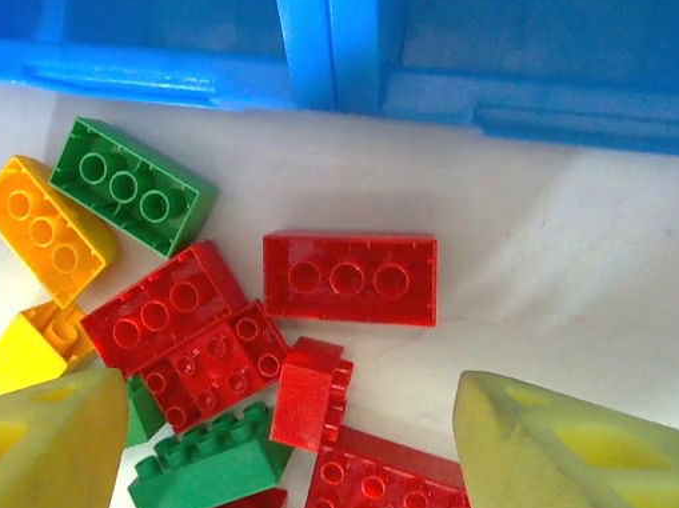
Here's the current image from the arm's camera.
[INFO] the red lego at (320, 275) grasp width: 3.2 centimeters.
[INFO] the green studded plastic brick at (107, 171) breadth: 3.5 centimeters.
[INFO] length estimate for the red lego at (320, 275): 6.3 centimeters.
